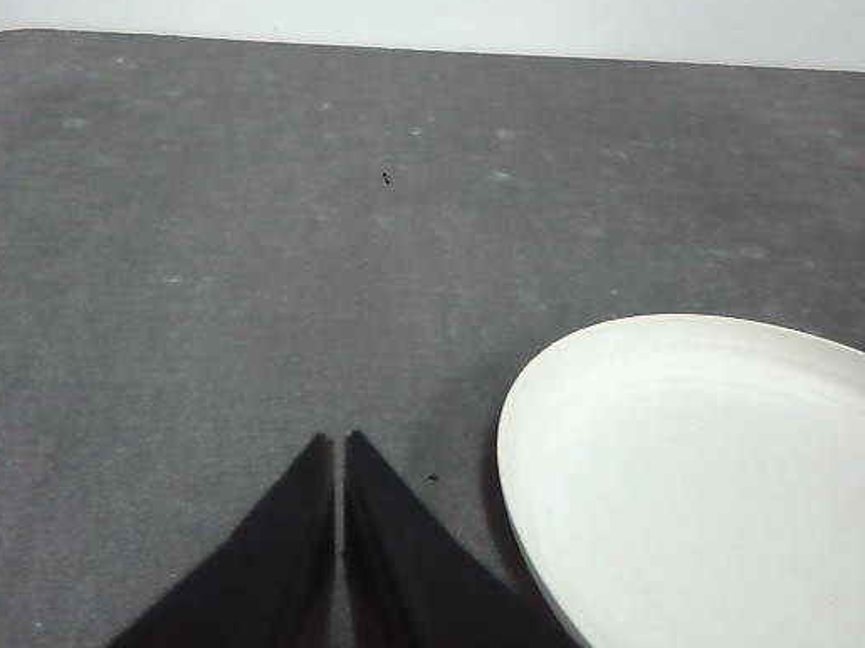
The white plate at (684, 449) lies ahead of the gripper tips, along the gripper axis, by 15 centimetres.
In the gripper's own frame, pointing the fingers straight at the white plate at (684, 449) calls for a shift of 13 centimetres right and 10 centimetres down.
